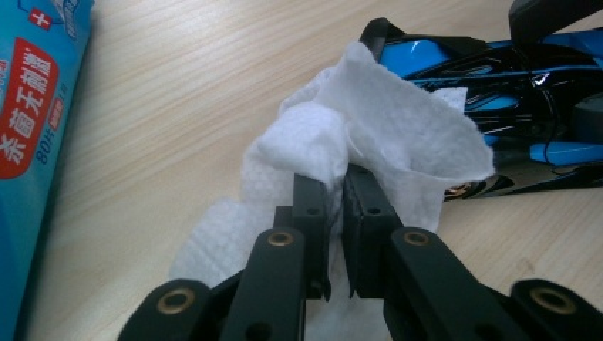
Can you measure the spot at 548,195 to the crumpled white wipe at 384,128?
They're about 91 millimeters apart.

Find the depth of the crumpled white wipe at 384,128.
Approximately 83 millimeters.

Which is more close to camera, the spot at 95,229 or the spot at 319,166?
The closer one is the spot at 319,166.

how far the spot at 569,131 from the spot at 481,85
That's roughly 32 millimeters.

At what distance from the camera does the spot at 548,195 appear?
Roughly 125 millimeters.

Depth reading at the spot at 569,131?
The camera is 103 millimeters from the spot at 569,131.

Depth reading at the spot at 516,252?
The camera is 114 millimeters from the spot at 516,252.

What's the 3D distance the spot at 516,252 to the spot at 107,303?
That's roughly 145 millimeters.

